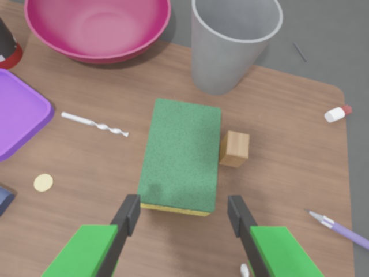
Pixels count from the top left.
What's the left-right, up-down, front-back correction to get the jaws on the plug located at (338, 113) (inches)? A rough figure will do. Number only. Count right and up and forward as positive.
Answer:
8, 2, 6
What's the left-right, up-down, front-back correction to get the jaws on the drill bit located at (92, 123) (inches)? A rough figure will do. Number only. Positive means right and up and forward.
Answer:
-4, 2, 5
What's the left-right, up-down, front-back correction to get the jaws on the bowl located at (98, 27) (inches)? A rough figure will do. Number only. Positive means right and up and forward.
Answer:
-5, 7, 8
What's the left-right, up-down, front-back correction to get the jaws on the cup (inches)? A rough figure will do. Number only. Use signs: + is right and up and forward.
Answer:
2, 5, 3
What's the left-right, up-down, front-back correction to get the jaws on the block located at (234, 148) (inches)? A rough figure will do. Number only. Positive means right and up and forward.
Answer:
2, 1, 3
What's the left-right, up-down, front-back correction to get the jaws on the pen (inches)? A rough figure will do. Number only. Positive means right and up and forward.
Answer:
7, -3, 3
